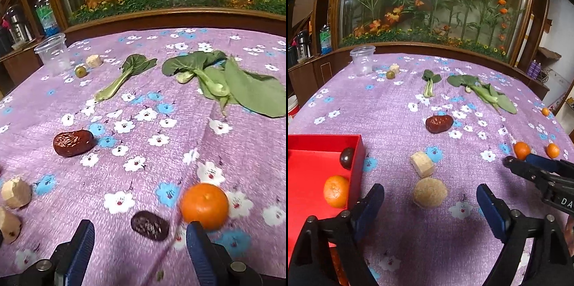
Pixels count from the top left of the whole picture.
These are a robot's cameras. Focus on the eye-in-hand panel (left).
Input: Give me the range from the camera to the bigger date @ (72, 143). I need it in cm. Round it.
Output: Roughly 21 cm from the viewpoint.
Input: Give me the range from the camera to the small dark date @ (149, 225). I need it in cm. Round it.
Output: Roughly 14 cm from the viewpoint.
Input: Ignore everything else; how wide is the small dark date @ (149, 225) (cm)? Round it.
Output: Maybe 2 cm.
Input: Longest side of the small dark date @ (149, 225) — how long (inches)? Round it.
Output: around 1 in
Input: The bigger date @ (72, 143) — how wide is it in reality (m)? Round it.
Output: That'd be about 0.03 m.
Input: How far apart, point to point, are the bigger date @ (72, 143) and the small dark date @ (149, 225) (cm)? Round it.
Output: They're about 12 cm apart.
